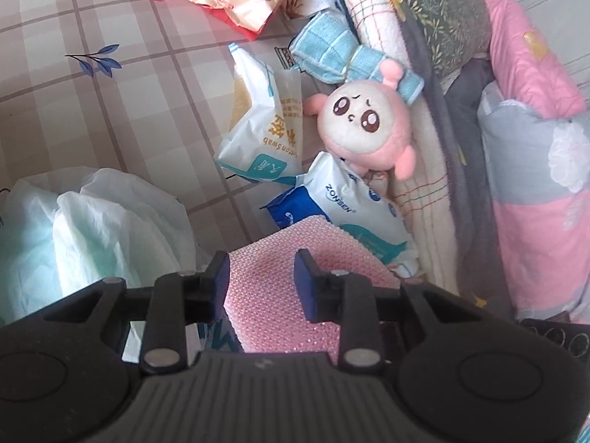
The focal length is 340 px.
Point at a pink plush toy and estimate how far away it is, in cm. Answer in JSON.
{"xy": [360, 133], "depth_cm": 30.1}
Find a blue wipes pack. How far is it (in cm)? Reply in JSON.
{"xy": [351, 206], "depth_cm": 25.8}
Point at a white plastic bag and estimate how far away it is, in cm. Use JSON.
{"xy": [87, 233], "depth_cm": 14.9}
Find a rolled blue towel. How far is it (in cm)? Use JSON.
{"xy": [342, 56], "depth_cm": 34.6}
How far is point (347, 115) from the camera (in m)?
0.31
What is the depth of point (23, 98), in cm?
22.4
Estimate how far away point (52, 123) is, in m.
0.23
